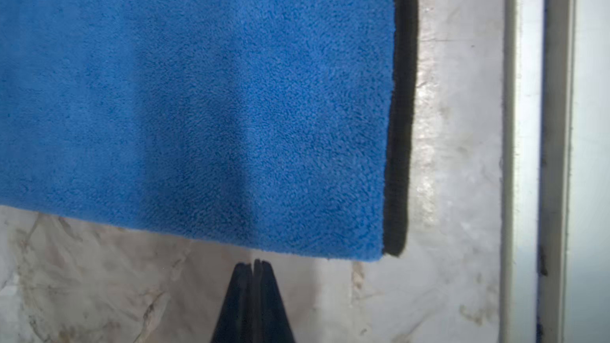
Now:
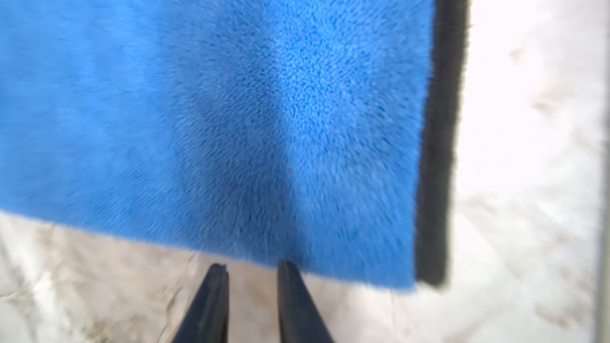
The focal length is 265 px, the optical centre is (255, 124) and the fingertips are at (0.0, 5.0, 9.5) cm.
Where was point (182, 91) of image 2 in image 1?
[193, 93]
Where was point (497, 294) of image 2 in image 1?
[432, 297]
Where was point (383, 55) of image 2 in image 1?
[359, 75]
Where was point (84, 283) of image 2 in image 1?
[58, 288]
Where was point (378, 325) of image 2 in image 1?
[339, 326]
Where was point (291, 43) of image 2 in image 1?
[288, 62]
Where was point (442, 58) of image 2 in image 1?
[400, 78]
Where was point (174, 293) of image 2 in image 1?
[154, 298]
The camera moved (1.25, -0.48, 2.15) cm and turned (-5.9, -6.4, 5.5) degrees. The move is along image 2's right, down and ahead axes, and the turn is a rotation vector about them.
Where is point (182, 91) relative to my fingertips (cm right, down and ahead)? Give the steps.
Same point in image 1: (193, 93)
Lens distortion: small
With the camera's turn undone = (193, 93) rotated by (5.9, 6.4, -5.5) degrees = (219, 71)
Shift in x = 219 - 182 = 37 px
Pixels from centre = 219 - 255 = -36 px
Depth = (focal length * move right - pixels from centre * move ahead) / shift = (265 * 1.25 - (-36) * 2.15) / 37 = (331.25 - (-77.4)) / 37 = 408.65 / 37 = 11.0 cm
Right of the camera = (x - centre x) * depth / focal length = (182 - 255) * 11.0 / 265 = -3.0 cm
Down from the camera = (y - centre y) * depth / focal length = (91 - 124) * 11.0 / 265 = -1.4 cm
From the fingertips = (right, down, depth) - fingertips = (-3.0, -1.4, 11.0) - (0.0, 5.0, 9.5) = (-3.0, -6.4, 1.5) cm
Would the fingertips close on that exact spot? no
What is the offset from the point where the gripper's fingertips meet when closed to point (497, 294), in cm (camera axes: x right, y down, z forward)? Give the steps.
Same point in image 1: (432, 297)
Lens distortion: small
With the camera's turn undone = (432, 297) rotated by (5.9, 6.4, -5.5) degrees = (482, 254)
Shift in y = 254 - 294 = -40 px
Pixels from centre = 254 - 124 = 130 px
Depth = (focal length * move down - pixels from centre * move ahead) / shift = (265 * (-0.48) - 130 * 2.15) / (-40) = (-127.2 - 279.5) / (-40) = -406.7 / (-40) = 10.2 cm
Right of the camera ~ 9.4 cm
Down from the camera ~ 6.2 cm
From the fingertips = (right, down, depth) - fingertips = (9.4, 6.2, 10.2) - (0.0, 5.0, 9.5) = (9.4, 1.2, 0.7) cm
Would the fingertips close on that exact spot? no
